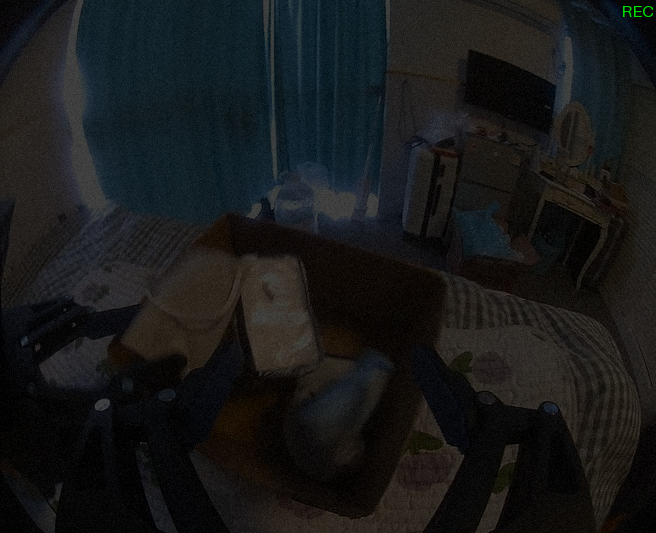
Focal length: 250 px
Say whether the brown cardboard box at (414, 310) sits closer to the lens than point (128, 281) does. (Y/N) Y
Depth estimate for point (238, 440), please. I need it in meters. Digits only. 0.186
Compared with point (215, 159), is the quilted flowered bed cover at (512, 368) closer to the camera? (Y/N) Y
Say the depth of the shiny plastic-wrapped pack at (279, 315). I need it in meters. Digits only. 0.154
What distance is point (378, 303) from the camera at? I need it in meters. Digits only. 0.239
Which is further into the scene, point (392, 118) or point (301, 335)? point (392, 118)
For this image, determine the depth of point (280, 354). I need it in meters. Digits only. 0.143
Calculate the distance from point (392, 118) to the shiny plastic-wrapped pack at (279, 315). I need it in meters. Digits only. 1.858
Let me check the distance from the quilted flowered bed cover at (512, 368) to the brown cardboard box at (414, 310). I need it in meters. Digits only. 0.132
